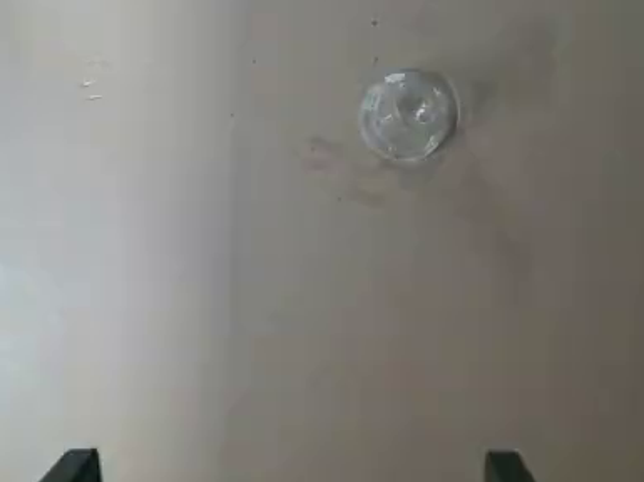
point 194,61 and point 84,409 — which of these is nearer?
point 194,61

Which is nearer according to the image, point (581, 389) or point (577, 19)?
point (577, 19)

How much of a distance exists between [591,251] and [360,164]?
0.800 feet

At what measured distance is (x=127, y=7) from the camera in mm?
628

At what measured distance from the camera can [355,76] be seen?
625 mm

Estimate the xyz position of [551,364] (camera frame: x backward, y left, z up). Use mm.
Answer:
(-648, -231, -124)

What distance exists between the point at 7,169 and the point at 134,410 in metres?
0.275

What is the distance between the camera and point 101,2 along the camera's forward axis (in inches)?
24.74

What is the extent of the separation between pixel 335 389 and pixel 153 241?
0.236 metres

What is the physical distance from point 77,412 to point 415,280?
0.373m

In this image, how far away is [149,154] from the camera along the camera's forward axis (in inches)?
25.28

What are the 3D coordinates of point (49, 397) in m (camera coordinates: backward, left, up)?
(-0.673, 0.281, -0.161)

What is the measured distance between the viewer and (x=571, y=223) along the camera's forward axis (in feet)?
2.073

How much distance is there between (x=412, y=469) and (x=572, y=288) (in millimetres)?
246

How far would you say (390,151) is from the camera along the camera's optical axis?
24.87 inches

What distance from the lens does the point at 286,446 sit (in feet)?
2.194

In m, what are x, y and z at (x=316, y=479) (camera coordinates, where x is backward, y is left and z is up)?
(-0.671, 0.005, -0.246)

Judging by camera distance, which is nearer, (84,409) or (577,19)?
(577,19)

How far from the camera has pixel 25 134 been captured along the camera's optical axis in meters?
0.645

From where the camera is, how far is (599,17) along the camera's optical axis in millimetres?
609

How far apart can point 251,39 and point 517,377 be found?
42.7 centimetres
